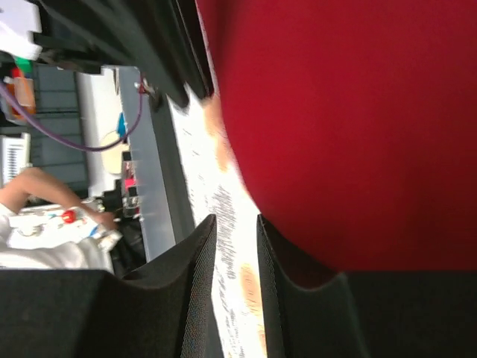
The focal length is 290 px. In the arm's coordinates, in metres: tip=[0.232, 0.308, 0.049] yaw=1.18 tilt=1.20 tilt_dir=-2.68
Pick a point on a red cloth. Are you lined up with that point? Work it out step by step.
Red cloth: at (348, 96)
Spot straight below the gripper: (284, 211)
Offset right in the picture ~ 0.038 m
Offset up in the picture ~ 0.059 m
Picture right, in the arm's axes = (cos(yaw), sin(yaw)) = (cos(1.18), sin(1.18)) = (0.381, 0.925)
Picture up, in the arm's axes = (-sin(yaw), cos(yaw)) = (-0.925, 0.381)
Move = offset right * picture right + offset up * picture up = 0.038 * (0.381, 0.925) + 0.059 * (-0.925, 0.381) = (-0.040, 0.058) m
Target = tip + move = (0.232, 0.308) + (-0.040, 0.058) = (0.192, 0.366) m
Length of the move = sqrt((-0.040)**2 + 0.058**2) = 0.070 m
Lined up (within 0.02 m)? 0.070 >= 0.02, so no
